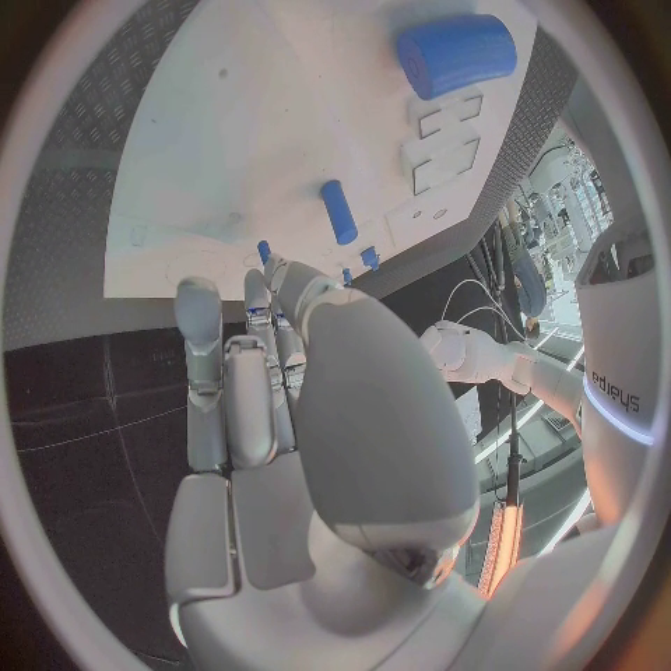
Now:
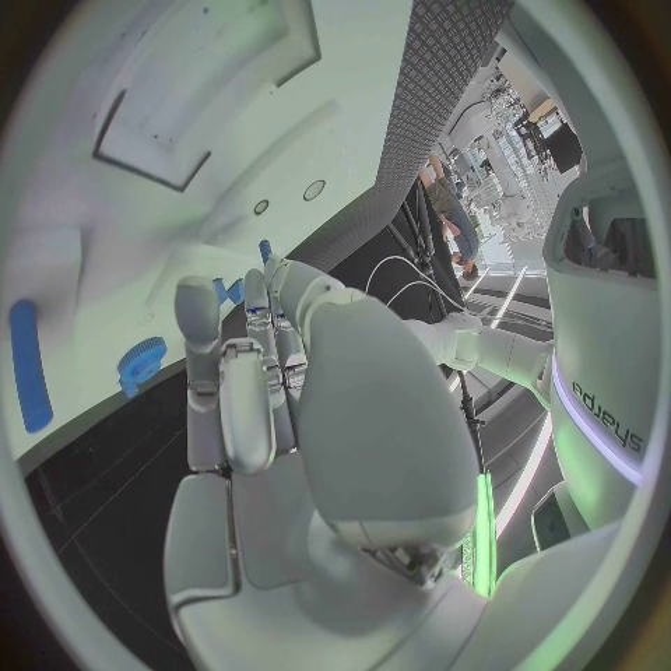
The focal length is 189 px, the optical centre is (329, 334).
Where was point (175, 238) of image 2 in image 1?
[380, 210]
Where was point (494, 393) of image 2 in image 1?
[539, 463]
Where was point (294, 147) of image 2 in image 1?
[441, 190]
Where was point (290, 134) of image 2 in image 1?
[442, 184]
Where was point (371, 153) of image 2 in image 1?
[470, 198]
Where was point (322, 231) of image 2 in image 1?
[426, 242]
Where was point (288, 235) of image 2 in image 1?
[412, 237]
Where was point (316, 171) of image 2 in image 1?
[443, 203]
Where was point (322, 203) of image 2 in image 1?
[436, 222]
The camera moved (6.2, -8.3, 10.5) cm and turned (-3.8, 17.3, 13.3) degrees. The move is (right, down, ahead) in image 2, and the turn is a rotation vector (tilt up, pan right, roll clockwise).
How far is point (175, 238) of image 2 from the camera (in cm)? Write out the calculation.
In image 1: (380, 210)
Lens distortion: too large to triangulate
Estimated depth ≈ 8.4 cm
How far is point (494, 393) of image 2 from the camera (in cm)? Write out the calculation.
In image 1: (539, 463)
Lens distortion: too large to triangulate
Estimated depth ≈ 285.6 cm
